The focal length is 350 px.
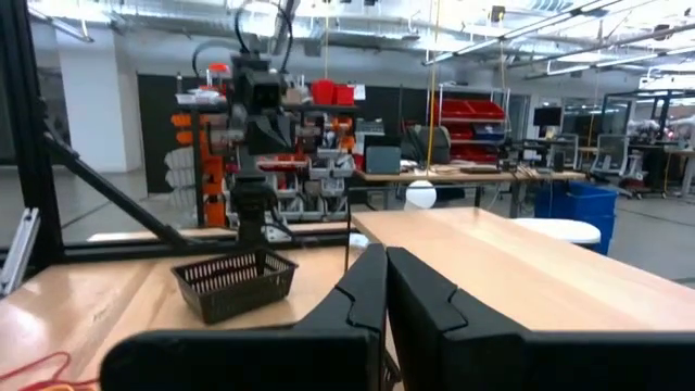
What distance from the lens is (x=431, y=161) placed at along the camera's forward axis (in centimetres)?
284.4

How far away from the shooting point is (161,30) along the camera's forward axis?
13.351 feet

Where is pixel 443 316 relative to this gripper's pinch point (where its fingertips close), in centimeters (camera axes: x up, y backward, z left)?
(-0.3, 4.7, -0.6)

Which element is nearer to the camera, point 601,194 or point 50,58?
point 601,194

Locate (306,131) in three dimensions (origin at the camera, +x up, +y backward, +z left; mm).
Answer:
(106, -567, 68)

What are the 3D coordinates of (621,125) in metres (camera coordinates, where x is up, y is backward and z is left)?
(0.940, -4.523, -3.546)

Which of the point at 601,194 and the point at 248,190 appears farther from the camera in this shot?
the point at 601,194

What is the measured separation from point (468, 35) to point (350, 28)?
1468 mm

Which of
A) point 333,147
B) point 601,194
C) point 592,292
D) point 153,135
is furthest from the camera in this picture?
point 153,135

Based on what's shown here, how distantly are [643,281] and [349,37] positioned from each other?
4.49 meters

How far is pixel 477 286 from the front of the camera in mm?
262

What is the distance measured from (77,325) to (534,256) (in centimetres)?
55.1

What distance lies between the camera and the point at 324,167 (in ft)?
7.41

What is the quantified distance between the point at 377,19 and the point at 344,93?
2.31m

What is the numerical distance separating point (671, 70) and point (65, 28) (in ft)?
24.11

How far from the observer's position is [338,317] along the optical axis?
0.204 feet

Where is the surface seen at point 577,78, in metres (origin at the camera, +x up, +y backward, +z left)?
(1.549, -4.531, -2.969)

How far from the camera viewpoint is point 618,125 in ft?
14.92

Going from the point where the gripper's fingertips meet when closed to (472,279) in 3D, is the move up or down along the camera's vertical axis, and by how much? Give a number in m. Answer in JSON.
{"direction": "down", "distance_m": 0.045}

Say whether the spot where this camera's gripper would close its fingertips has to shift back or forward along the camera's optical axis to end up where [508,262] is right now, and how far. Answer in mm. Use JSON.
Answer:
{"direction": "forward", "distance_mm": 198}

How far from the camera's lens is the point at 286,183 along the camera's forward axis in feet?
7.57

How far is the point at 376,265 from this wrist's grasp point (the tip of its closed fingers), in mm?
22

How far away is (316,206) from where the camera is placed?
2.36 metres

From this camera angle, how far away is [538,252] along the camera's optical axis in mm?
329

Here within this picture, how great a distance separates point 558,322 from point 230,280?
18.67 inches

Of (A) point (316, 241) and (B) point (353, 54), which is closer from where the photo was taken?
(A) point (316, 241)

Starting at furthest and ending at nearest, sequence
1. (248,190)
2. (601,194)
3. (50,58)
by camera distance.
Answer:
(50,58)
(601,194)
(248,190)
